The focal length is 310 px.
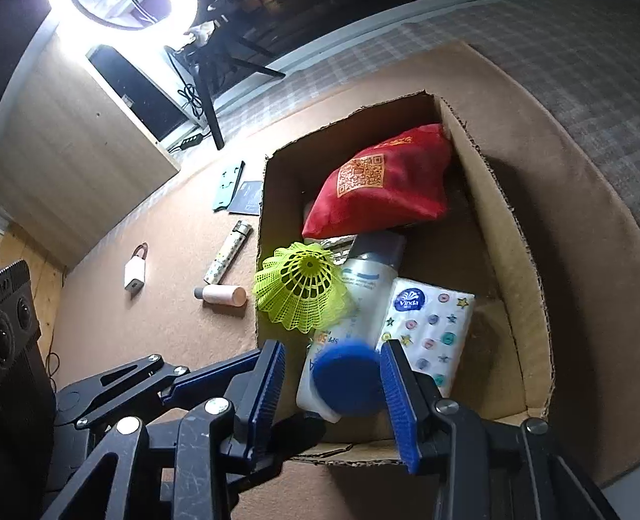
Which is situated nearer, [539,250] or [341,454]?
[341,454]

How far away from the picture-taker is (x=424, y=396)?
81 mm

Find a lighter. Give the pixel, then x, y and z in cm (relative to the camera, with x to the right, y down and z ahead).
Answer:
(228,258), at (-10.9, -0.3, 35.0)

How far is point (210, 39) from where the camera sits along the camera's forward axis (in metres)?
0.417

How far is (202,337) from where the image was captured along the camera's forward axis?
0.327 metres

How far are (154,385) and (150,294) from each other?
1.185ft

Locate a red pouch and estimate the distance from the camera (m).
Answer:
[379,183], 0.203 m

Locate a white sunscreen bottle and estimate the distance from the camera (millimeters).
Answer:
(364, 282), 214 millimeters

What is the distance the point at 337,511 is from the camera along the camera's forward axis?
181 millimetres

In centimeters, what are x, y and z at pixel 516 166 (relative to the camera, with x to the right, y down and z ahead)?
(17.9, -8.7, 22.9)

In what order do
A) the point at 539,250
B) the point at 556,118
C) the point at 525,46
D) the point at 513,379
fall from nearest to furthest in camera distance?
the point at 513,379, the point at 539,250, the point at 556,118, the point at 525,46

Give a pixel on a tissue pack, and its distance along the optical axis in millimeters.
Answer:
(428, 322), 178 millimeters

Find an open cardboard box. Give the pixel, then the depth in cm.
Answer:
(503, 223), 16.7 cm

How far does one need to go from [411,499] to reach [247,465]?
181mm

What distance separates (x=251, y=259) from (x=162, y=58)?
488 mm

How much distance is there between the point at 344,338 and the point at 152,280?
368mm

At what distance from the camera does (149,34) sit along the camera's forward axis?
13.36 inches

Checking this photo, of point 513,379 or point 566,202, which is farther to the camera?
point 566,202

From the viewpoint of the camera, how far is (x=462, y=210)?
0.234 metres

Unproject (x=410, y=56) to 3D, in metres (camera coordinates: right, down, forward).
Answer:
(0.140, -0.325, 0.391)

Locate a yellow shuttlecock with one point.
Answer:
(300, 292)

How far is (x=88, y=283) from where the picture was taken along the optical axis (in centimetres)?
60.2

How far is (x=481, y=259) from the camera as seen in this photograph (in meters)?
0.211
